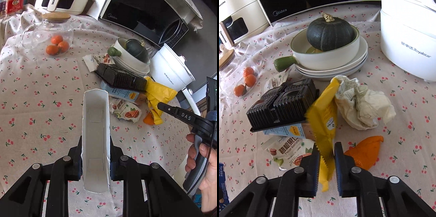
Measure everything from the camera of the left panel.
Seen from the camera, the surface at x=134, y=114 lies at a depth of 271 mm.
The direct distance between the cream cherry-print tablecloth located at x=32, y=116 and the surface at x=134, y=114 works out to 246 mm.
Along the camera's viewing axis, the surface at x=86, y=30 is 326 mm out.
The camera sees the surface at x=144, y=56 at a depth of 327 mm.
In this image, the depth of the surface at x=134, y=127 is roughly 269 mm.
Seen from the camera, the cream cherry-print tablecloth located at x=32, y=116 lies at a depth of 161 mm.
